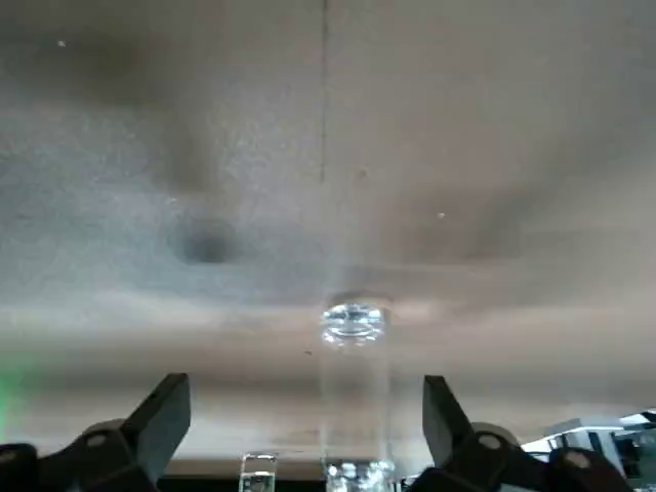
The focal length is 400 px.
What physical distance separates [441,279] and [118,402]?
289 millimetres

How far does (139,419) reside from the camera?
108 millimetres

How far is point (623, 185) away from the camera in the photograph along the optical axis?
4.08 inches

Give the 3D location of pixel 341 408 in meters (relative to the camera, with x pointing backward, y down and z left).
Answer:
(-0.181, 0.071, -0.005)

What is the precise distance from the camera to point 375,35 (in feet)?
0.229

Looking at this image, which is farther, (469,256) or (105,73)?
(469,256)

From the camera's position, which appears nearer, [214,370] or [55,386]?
[214,370]

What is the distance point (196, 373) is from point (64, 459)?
15.9cm

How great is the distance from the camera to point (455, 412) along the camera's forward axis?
11.1 centimetres

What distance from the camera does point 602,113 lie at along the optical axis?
0.277ft

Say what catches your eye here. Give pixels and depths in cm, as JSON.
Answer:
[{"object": "sample vial", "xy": [354, 394], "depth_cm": 18.2}]

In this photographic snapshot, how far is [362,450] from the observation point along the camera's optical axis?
17.2cm

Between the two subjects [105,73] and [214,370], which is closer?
[105,73]

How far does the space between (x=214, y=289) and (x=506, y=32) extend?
0.404 feet

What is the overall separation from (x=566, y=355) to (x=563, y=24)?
205mm

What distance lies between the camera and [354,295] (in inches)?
6.18

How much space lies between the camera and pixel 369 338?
0.583 ft

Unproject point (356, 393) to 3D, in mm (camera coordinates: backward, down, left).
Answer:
(-182, 65, -12)
